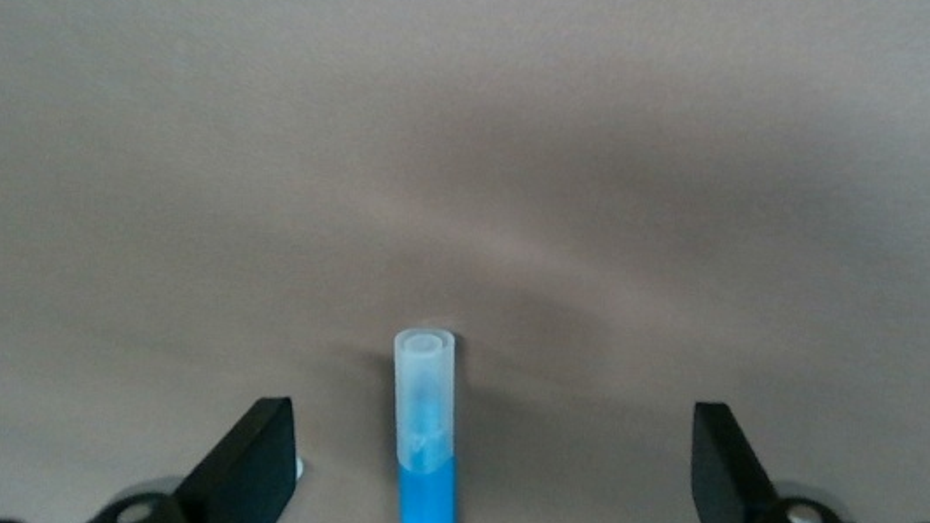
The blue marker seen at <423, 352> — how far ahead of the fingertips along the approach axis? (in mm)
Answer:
About 13 mm along the axis.
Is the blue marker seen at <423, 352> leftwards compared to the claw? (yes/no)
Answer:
yes
